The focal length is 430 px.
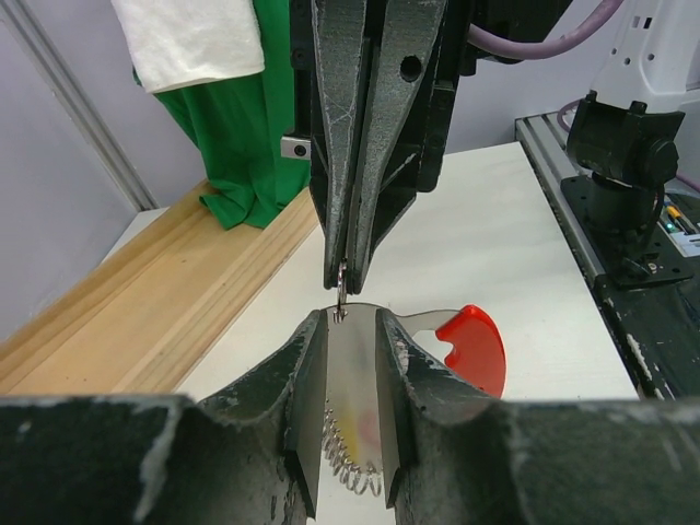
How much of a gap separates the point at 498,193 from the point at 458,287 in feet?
0.61

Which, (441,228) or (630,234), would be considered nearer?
(630,234)

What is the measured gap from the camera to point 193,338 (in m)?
0.47

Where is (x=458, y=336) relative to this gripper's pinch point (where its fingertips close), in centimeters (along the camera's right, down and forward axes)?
(4.1, 0.9, 1.2)

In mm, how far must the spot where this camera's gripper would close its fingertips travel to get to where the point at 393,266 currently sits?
381

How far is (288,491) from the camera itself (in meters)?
0.06

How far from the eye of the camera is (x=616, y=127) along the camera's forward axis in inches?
14.98

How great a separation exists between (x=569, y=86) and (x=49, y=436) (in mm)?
809

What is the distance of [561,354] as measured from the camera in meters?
0.38

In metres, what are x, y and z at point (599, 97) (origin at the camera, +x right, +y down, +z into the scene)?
(0.224, -0.151, 0.390)

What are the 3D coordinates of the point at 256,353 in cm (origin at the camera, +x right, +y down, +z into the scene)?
(-11.1, 10.2, 47.3)

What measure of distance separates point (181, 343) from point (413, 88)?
0.40 meters

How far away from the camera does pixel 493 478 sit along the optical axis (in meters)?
0.03

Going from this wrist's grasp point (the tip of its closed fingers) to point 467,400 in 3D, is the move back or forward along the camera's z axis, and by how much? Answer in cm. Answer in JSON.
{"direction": "back", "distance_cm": 7.7}

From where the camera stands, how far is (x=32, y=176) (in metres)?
0.65

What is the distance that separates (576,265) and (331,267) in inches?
15.95

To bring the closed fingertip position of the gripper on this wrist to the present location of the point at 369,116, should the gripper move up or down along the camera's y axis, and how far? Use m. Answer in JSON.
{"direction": "up", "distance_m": 0.070}

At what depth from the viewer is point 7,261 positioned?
59.0cm

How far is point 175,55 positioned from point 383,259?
0.34 meters

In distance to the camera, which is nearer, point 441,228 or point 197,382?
point 197,382

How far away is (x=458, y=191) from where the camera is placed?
2.013 ft

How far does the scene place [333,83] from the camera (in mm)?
151

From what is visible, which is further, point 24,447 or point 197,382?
point 197,382

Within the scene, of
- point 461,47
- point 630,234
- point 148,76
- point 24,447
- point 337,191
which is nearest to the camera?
point 24,447

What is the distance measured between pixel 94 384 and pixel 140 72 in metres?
0.37

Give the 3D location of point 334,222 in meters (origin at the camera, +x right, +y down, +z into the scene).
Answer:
(-0.008, -0.013, 0.145)

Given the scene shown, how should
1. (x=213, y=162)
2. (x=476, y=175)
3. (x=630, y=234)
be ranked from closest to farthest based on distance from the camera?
(x=630, y=234) → (x=476, y=175) → (x=213, y=162)
